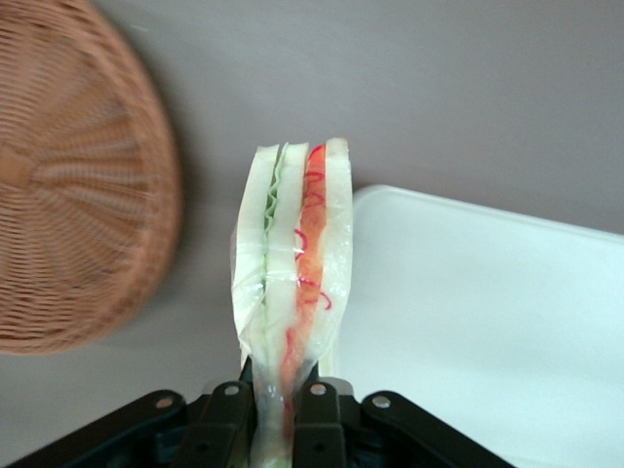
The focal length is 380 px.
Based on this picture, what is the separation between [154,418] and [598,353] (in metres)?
0.399

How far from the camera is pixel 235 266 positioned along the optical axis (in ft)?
0.486

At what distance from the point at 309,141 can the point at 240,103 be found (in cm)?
6.1

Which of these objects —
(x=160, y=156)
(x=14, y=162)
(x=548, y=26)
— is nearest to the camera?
(x=160, y=156)

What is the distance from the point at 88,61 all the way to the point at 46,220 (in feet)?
0.441

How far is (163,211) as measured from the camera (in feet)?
0.857

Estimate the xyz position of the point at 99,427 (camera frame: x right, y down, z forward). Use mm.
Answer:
(-56, 49, 98)

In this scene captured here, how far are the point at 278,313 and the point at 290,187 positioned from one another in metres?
0.054

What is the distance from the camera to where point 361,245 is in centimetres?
32.5

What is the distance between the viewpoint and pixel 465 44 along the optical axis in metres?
0.279

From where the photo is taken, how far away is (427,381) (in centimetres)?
36.5

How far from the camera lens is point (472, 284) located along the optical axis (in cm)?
33.4

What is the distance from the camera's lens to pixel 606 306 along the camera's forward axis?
336 mm

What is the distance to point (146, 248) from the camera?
0.273 m

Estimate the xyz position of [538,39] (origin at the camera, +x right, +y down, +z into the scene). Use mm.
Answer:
(165, -147, 277)

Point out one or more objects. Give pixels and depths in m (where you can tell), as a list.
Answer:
- tray (487, 311): 0.341 m
- clear-wrapped sandwich (293, 283)
- basket (69, 194): 0.307 m

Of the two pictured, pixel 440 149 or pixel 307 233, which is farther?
pixel 440 149
